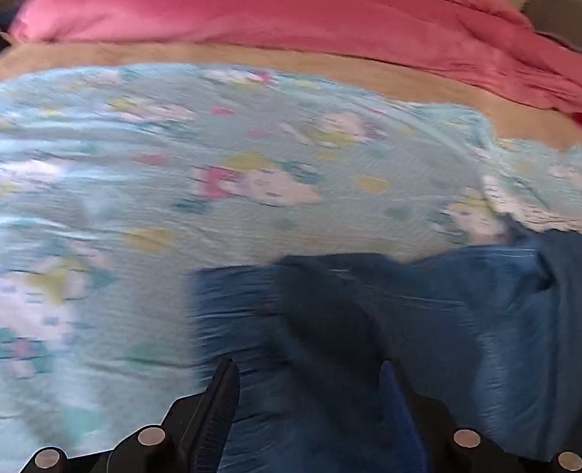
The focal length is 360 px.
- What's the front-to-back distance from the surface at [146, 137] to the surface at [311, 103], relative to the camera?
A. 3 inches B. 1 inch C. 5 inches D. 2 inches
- C
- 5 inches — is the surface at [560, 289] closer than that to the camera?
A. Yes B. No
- B
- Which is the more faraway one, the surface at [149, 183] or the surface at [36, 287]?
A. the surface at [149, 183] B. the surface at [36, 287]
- A
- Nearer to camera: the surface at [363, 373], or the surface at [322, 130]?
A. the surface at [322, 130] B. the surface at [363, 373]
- B
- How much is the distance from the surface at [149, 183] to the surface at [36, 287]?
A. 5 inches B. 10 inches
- A
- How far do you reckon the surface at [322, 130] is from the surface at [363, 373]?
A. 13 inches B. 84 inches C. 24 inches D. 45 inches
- A
